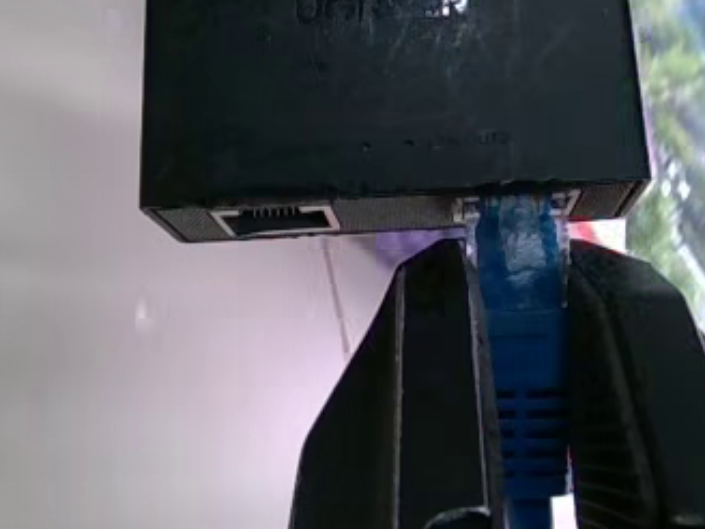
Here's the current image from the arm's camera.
Question: Report the depth value at pixel (291, 229). Use mm. Roughly is fine. Leave out the unit.
Answer: 103

Question: What's the length of the vector from pixel (291, 229) to pixel (476, 209) (mm)? Roughly is fine. Leave out the unit.
Answer: 23

Question: Distance from camera to pixel (476, 209): does it exceed 50 mm?
Answer: yes

Question: Can you estimate how far pixel (639, 177) is from pixel (336, 136) (mm)? Roughly is fine. Leave out the unit.
Answer: 34

Question: Is pixel (594, 487) more than 100 mm from where the picture was taken?
Answer: no

